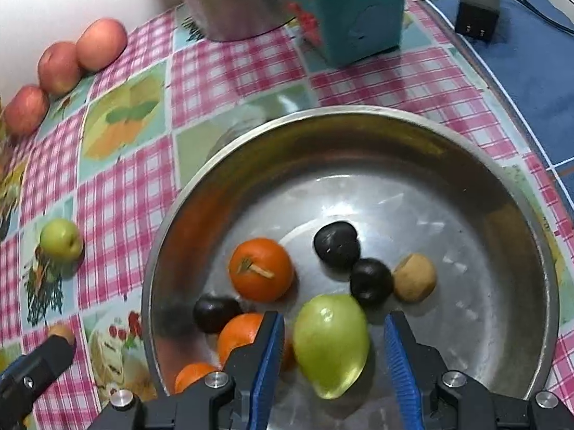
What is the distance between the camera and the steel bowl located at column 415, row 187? 19.0 centimeters.
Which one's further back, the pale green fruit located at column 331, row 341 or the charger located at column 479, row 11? The charger.
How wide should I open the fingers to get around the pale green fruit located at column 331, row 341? 3.7 centimeters.
